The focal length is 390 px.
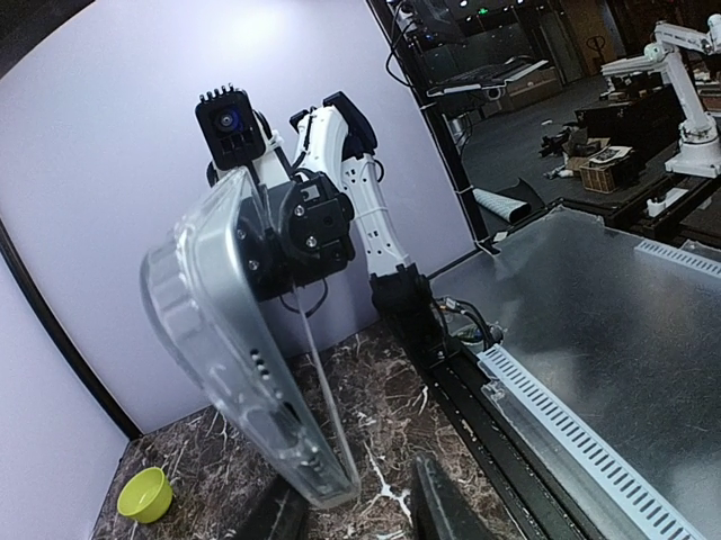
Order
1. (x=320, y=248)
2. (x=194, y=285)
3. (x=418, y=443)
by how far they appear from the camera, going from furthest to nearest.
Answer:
(x=418, y=443), (x=320, y=248), (x=194, y=285)

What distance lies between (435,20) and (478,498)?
31.14 inches

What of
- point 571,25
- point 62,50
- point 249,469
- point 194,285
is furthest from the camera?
point 571,25

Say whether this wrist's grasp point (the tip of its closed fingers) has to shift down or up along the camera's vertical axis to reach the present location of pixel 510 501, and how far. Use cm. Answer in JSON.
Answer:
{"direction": "down", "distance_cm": 18.5}

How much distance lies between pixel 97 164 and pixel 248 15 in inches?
17.70

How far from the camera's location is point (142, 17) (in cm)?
61.4

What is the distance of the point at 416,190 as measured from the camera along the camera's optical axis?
2.700 feet

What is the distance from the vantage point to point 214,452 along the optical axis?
63.0 cm

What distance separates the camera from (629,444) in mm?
303

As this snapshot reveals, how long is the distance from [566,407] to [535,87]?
22.317 feet

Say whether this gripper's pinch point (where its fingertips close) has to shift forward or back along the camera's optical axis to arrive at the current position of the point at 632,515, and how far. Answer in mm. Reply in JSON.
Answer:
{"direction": "forward", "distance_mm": 145}

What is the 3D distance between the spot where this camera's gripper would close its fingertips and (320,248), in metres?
0.175

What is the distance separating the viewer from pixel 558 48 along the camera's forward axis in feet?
16.546

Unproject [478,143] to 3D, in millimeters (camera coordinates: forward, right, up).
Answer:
(5307, 1882, 1888)

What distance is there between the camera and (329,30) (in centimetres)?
69.4

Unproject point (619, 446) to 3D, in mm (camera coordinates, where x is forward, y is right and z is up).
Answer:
(311, 283, -185)

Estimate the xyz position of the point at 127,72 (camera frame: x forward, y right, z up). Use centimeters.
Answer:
(64.5, -47.0, 41.7)

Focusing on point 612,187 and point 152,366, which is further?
point 612,187

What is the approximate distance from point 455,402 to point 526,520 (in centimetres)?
21.4

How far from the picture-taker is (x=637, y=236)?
0.603 m

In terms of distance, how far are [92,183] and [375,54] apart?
669mm

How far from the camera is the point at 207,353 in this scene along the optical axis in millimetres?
63

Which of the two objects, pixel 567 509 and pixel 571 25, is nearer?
pixel 567 509

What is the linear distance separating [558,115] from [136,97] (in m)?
5.760

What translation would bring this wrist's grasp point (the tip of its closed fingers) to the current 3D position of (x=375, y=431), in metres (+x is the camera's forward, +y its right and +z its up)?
(0.432, 0.033, -0.178)

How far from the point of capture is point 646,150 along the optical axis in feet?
8.364

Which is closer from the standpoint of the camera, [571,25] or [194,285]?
[194,285]
